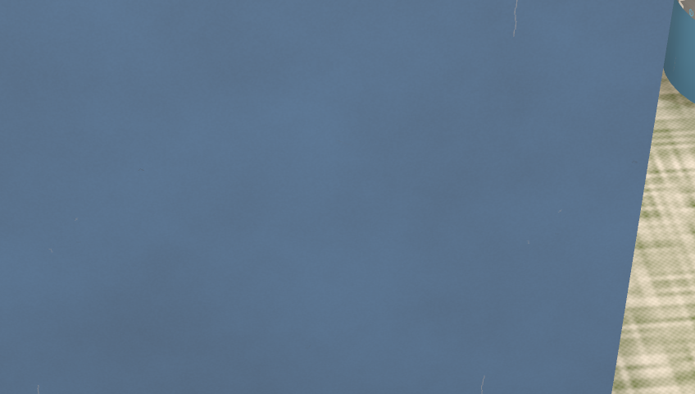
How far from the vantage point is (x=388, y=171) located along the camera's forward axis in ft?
1.609

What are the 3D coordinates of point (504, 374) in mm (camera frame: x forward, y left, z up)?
(546, -52, -59)

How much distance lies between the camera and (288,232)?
50.4 centimetres

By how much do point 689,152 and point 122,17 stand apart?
1.090 feet

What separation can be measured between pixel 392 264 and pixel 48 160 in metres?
0.111

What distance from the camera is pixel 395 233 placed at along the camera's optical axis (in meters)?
0.506

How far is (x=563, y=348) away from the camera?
21.23 inches

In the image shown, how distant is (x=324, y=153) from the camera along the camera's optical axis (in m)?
0.485

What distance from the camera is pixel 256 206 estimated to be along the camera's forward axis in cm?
49.7

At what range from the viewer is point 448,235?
507 mm

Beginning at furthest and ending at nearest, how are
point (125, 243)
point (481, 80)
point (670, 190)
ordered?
point (670, 190), point (125, 243), point (481, 80)

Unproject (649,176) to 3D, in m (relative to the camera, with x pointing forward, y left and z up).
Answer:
(0.695, -0.128, 0.009)

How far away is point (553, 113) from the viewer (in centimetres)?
48.0

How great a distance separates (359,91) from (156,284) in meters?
0.096

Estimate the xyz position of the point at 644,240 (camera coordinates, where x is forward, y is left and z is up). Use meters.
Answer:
(0.662, -0.120, -0.018)

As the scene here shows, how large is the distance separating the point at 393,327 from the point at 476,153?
0.073 metres

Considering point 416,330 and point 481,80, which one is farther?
point 416,330

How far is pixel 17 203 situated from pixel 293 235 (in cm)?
8.4

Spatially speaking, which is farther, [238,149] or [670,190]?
[670,190]

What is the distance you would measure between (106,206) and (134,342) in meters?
0.057

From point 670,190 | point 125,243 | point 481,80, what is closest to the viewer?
point 481,80

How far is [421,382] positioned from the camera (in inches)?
21.52
